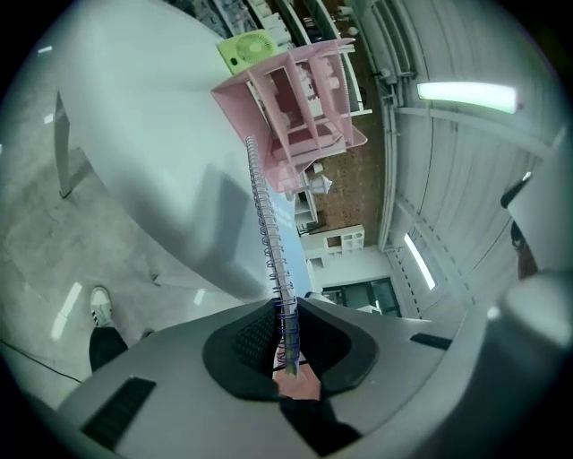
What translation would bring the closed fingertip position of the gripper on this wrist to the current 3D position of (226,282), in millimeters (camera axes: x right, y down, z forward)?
(-87, 16, 55)

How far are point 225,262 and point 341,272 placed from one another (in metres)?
4.282

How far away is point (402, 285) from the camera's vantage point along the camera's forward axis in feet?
9.540

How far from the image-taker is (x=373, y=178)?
8.741ft

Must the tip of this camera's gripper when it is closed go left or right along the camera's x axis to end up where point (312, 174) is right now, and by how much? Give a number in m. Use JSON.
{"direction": "right", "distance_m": 0.585}

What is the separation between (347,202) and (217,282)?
350.7 cm

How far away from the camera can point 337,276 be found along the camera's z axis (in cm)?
383.3

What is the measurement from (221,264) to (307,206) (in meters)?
2.896

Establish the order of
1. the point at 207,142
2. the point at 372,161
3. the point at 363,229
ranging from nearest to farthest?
the point at 207,142, the point at 372,161, the point at 363,229

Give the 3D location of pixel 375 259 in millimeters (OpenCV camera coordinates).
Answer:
(2813, 899, 3739)

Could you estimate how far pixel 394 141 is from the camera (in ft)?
5.781

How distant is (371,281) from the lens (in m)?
3.500

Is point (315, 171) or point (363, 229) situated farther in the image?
point (363, 229)

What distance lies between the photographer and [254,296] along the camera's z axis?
0.679 feet

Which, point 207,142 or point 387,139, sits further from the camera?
point 387,139

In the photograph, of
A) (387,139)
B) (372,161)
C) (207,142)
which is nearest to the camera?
(207,142)

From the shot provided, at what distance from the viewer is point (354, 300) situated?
3363 millimetres

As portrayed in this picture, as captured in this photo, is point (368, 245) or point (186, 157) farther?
point (368, 245)

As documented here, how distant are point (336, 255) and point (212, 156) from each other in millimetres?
4546

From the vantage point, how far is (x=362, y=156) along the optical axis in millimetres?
2390

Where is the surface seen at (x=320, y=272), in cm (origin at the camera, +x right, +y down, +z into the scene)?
(107.9, 132.7, 408.0)

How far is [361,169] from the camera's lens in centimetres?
258.2

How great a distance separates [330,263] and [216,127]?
175.33 inches

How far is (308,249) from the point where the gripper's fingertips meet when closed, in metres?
3.509

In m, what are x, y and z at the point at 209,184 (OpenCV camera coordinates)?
(-0.105, -0.064, 0.165)

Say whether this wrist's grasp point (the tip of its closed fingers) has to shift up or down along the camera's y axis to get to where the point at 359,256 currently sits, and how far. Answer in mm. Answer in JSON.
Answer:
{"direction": "down", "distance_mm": 779}

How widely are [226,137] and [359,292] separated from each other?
4415 mm
